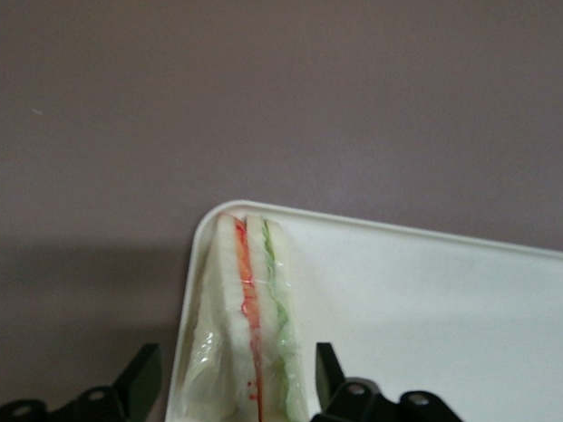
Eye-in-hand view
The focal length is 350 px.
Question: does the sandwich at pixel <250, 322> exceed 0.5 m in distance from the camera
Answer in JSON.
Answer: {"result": false}

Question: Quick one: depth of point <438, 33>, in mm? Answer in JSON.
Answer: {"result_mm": 310}

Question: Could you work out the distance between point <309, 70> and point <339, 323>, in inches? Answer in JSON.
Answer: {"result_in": 8}

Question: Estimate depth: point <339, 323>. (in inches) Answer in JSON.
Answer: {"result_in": 11}

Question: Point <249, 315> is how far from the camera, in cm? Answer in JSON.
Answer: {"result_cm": 21}

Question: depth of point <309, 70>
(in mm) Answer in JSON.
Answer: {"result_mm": 287}

